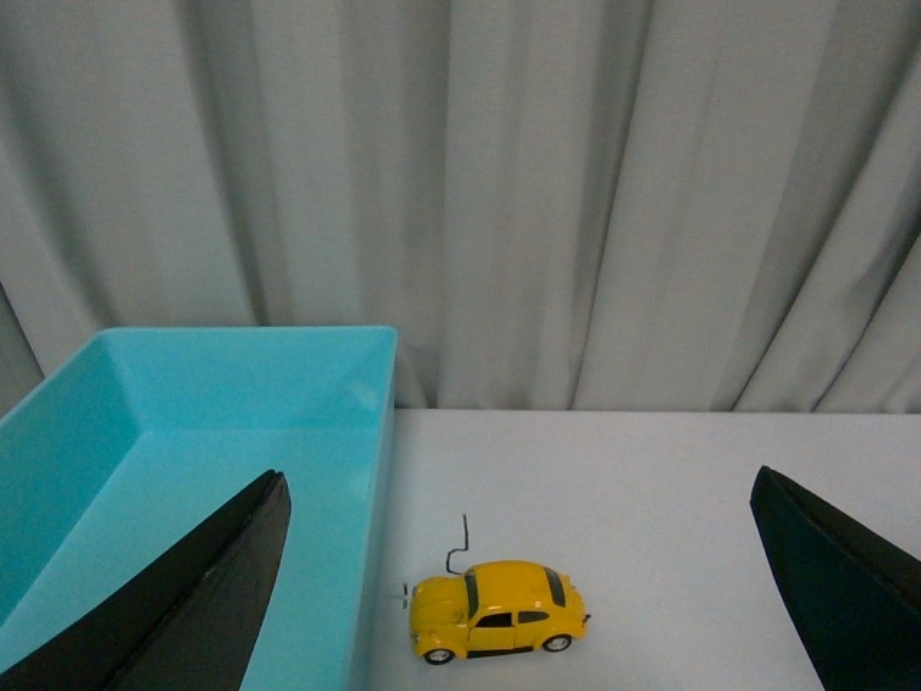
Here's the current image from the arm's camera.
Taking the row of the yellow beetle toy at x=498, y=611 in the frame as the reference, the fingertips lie above it.
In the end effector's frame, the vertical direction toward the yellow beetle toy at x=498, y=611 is down.
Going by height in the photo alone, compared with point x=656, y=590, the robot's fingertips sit higher.
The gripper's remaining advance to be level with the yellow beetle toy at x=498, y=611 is 12.9cm.
